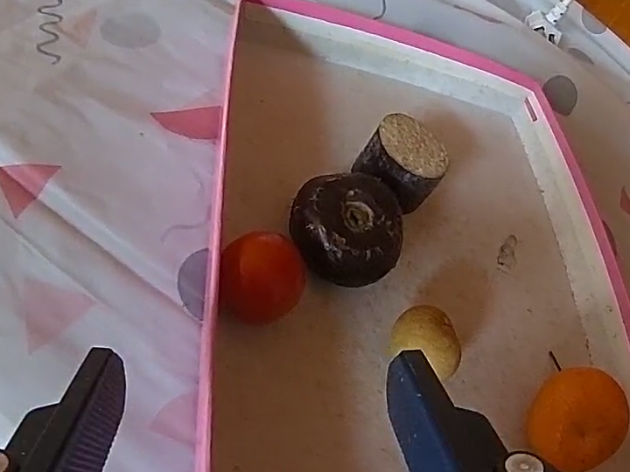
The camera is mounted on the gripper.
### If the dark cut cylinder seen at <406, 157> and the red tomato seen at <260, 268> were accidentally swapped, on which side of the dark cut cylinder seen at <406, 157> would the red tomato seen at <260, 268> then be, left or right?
right

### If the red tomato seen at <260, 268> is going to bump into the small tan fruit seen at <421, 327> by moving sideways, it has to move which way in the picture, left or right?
right

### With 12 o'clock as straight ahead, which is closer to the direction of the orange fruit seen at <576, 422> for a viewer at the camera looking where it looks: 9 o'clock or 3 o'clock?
3 o'clock

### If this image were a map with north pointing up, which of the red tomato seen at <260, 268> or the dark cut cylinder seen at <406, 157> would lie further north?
the dark cut cylinder

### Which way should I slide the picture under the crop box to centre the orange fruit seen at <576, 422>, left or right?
left

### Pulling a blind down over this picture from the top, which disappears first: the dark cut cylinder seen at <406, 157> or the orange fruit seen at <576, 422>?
the dark cut cylinder

